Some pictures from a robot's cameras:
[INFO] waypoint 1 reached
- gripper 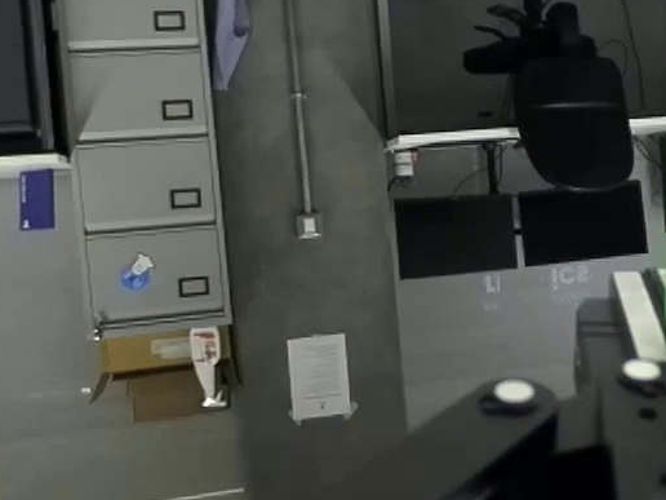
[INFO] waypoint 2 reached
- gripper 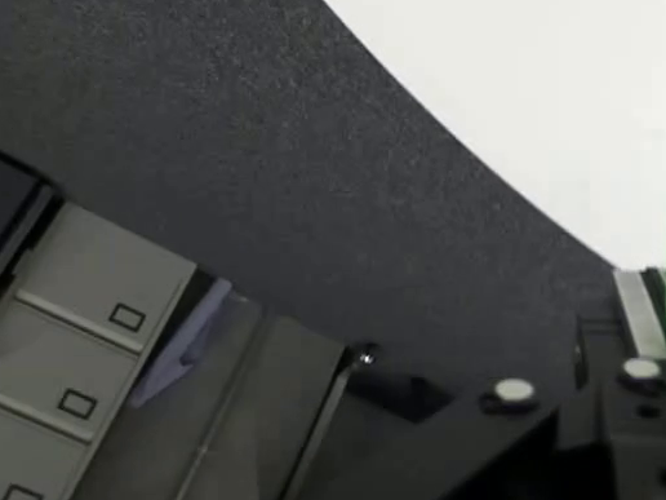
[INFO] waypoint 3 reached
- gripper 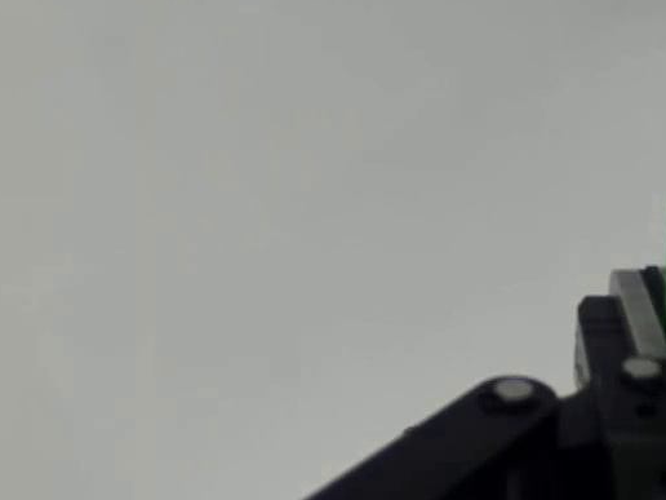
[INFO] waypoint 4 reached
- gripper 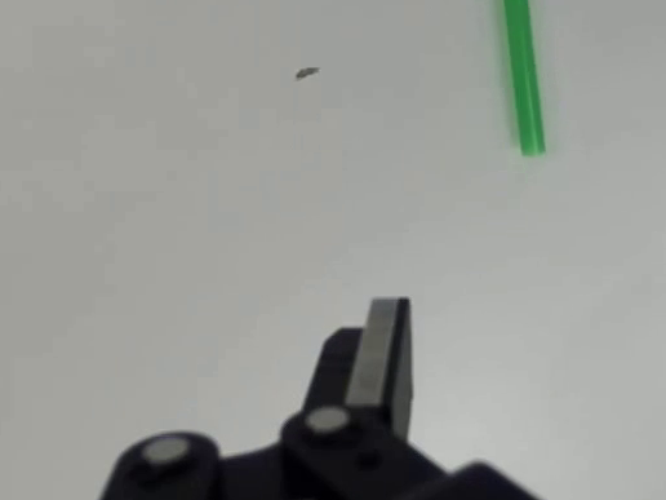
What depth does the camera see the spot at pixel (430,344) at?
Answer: Roughly 0.32m from the viewpoint.
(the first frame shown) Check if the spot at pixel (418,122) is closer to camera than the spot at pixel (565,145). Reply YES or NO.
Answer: NO
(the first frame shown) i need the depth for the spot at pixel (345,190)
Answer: Depth: 3.41m.
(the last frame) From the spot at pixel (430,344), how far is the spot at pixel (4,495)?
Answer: Roughly 0.19m in a straight line.
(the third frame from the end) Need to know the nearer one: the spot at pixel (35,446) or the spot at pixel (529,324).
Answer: The spot at pixel (529,324), by the look of it.
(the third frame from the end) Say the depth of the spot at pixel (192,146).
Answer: It's roughly 2.35m from the lens.
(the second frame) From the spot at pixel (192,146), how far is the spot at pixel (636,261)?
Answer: Close to 1.97m.
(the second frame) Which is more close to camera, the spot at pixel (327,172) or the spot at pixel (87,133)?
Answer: the spot at pixel (327,172)
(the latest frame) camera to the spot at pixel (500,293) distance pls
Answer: Close to 0.31m.
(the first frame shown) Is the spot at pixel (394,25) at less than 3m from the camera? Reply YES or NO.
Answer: NO
